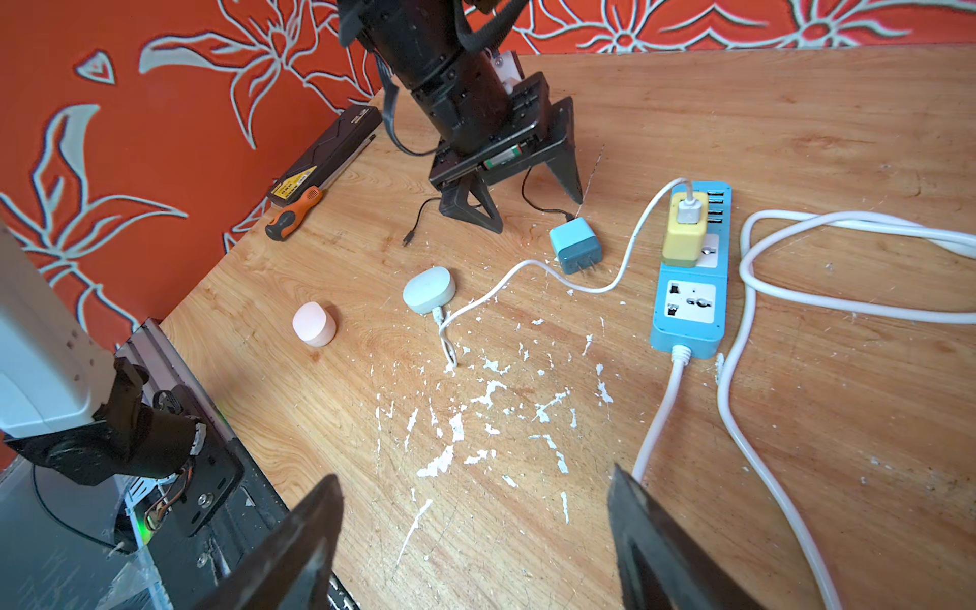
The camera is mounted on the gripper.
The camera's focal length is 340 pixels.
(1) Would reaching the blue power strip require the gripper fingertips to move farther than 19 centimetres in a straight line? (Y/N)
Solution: Y
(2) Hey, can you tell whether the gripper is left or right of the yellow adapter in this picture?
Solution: left
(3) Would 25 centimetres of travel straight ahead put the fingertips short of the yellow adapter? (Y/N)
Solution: N
